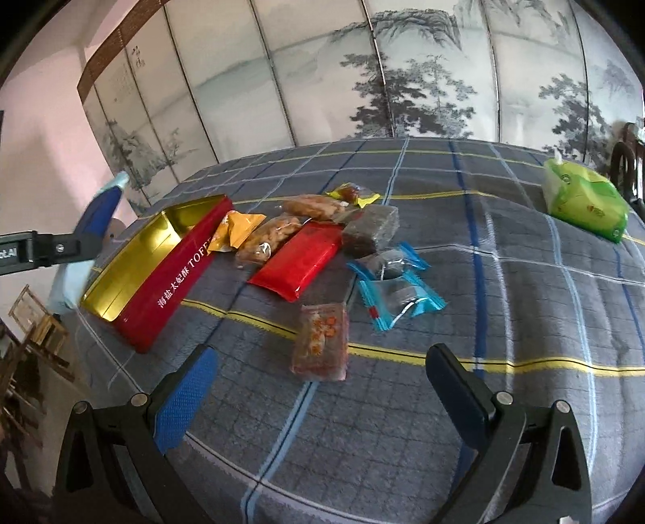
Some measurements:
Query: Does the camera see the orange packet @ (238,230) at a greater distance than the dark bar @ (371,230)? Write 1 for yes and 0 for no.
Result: 1
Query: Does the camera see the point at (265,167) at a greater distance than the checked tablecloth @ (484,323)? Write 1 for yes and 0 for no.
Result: 1
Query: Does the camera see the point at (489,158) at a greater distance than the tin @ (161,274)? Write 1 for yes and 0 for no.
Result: 1
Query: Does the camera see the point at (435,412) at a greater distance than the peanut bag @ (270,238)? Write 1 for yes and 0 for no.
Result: 0
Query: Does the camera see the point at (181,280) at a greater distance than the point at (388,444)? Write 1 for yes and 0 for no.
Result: 1
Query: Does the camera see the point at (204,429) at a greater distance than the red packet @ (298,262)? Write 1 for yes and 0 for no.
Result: 0
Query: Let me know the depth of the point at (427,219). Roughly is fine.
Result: The point at (427,219) sits about 26 cm away.
